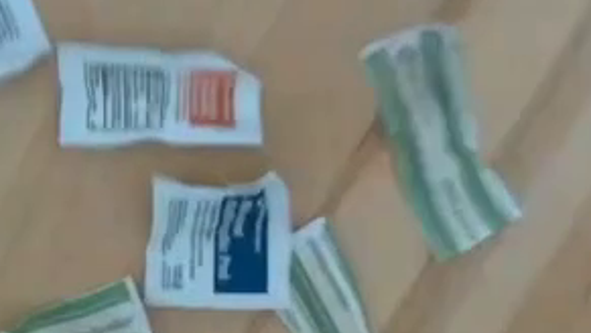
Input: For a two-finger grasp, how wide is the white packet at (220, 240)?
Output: around 4.7 cm
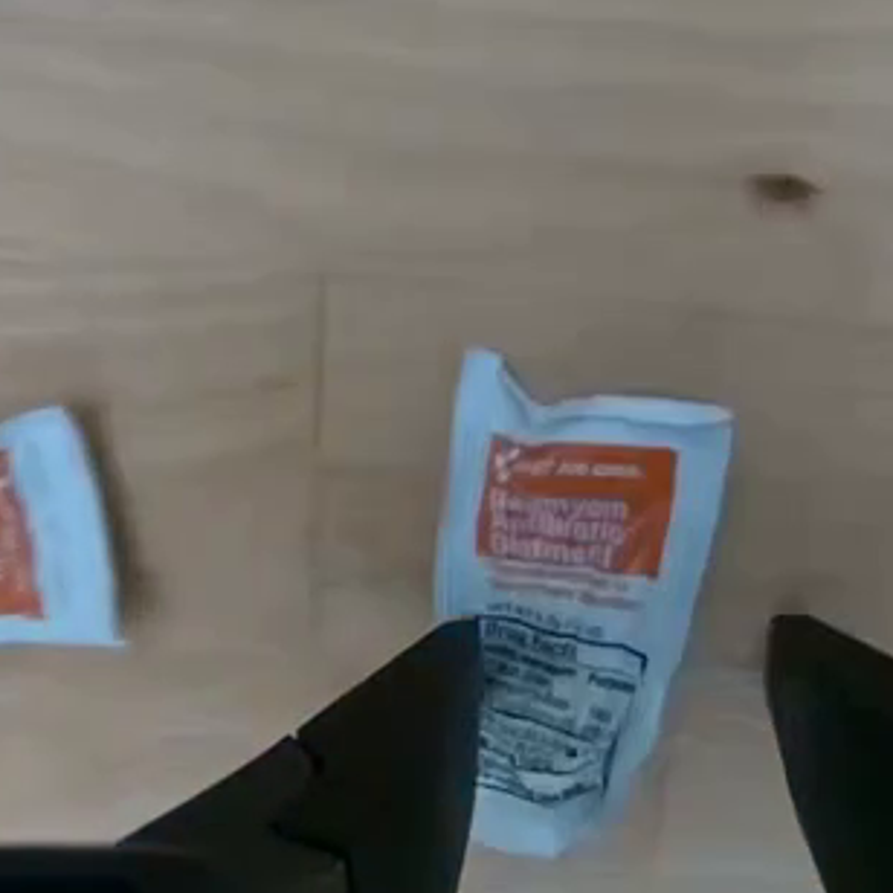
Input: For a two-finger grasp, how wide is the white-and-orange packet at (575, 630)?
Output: around 2.9 cm
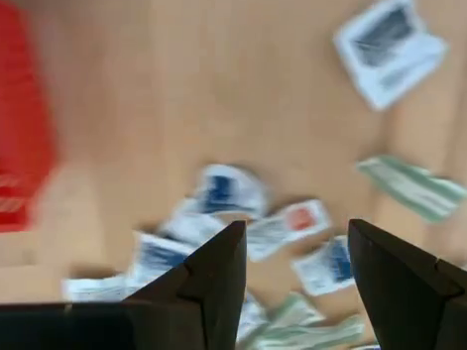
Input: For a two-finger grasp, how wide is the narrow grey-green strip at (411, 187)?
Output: around 2.7 cm
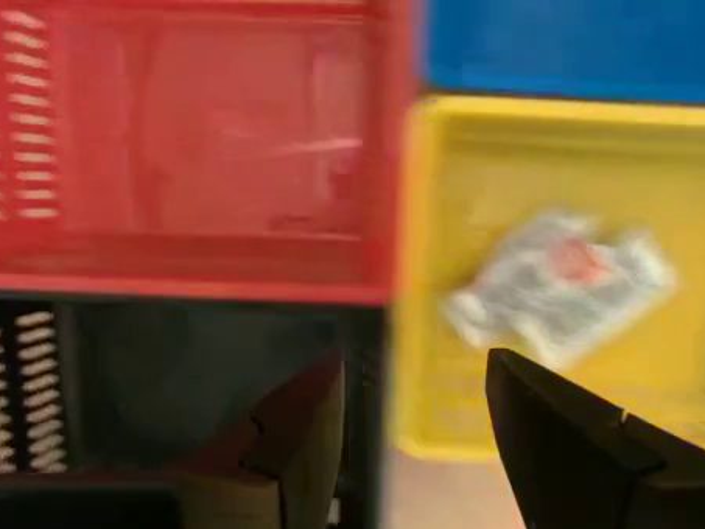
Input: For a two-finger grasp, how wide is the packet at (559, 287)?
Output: around 7.6 cm
